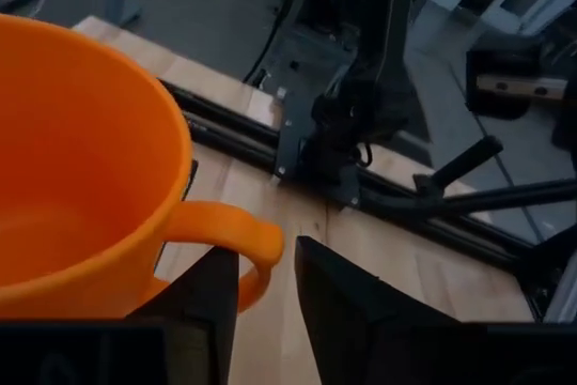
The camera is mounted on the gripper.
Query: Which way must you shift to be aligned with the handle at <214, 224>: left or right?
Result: It's left for the handle at <214, 224>.
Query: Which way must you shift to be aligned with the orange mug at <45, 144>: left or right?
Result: It's left for the orange mug at <45, 144>.
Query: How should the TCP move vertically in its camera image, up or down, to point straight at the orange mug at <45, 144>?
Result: The answer is up.
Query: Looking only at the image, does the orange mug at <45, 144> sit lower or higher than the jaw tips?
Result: The orange mug at <45, 144> is higher in the image.
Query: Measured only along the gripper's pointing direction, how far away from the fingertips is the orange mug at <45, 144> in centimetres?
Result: 3.1 centimetres or so.
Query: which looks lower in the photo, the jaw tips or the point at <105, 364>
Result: In the photo, the point at <105, 364> appears lower than the jaw tips.
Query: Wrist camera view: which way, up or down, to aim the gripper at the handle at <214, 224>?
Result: The gripper should go up.
